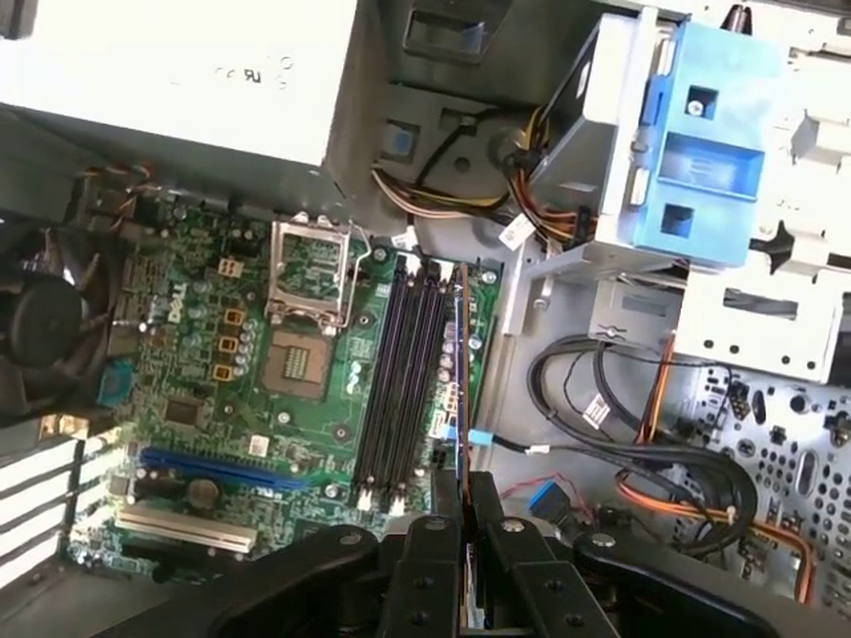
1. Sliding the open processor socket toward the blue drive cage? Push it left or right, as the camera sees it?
right
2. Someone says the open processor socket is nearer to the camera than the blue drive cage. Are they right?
no
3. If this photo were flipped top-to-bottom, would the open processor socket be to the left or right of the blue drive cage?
left
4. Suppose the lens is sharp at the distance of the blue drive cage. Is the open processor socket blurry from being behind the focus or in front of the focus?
behind the focus
